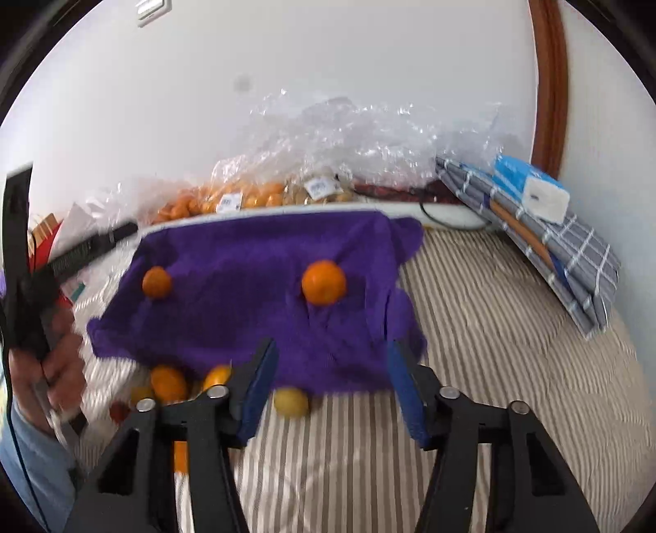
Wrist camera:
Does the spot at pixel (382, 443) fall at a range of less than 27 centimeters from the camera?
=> yes
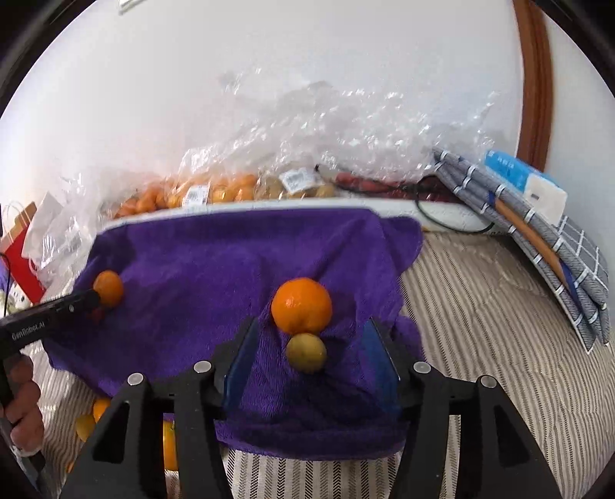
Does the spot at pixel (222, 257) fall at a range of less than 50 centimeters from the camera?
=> yes
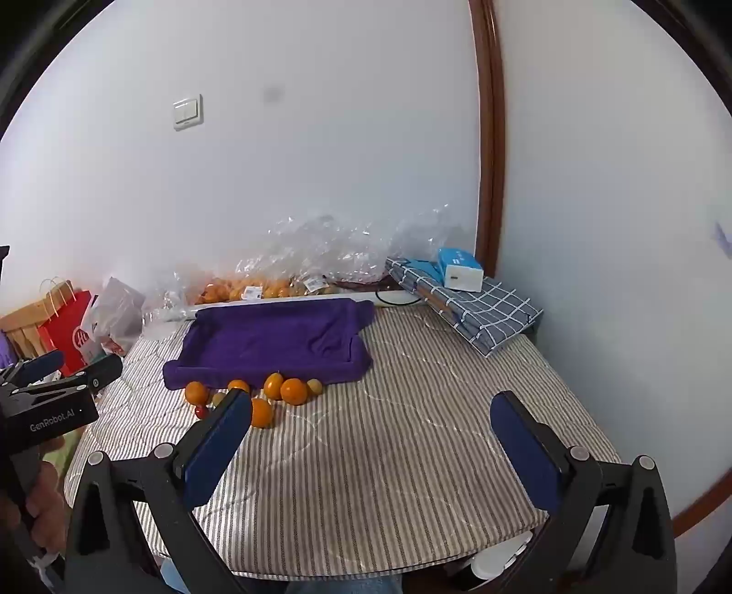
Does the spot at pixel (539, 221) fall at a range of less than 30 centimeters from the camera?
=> no
